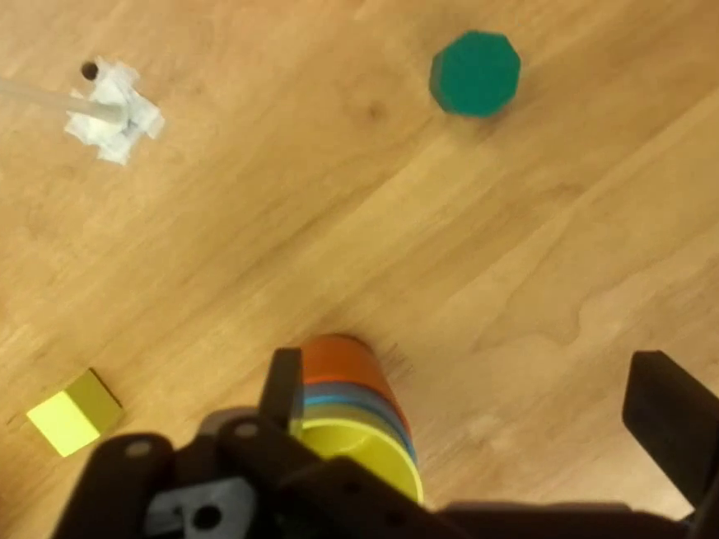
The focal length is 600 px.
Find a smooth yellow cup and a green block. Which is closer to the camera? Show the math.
Smooth yellow cup: pixel (377, 452), depth: about 25.6 cm
Green block: pixel (476, 67), depth: about 28.3 cm
Depths: 25.6 < 28.3
Answer: smooth yellow cup
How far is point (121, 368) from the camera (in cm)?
36.8
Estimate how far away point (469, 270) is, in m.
0.353
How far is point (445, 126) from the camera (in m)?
0.329
